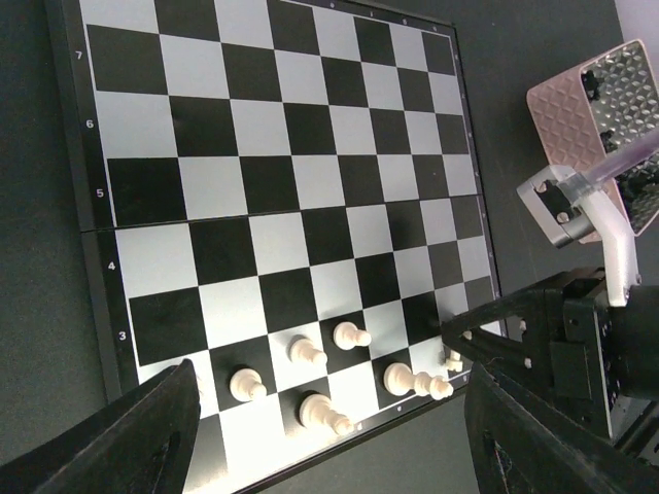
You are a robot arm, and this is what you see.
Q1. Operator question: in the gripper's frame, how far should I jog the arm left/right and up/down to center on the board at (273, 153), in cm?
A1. left by 3.5 centimeters and up by 2.2 centimeters

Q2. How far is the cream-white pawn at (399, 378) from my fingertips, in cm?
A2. 16.1 centimeters

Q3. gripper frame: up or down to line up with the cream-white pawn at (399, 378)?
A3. down

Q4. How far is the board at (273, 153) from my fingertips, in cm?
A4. 16.0 centimeters

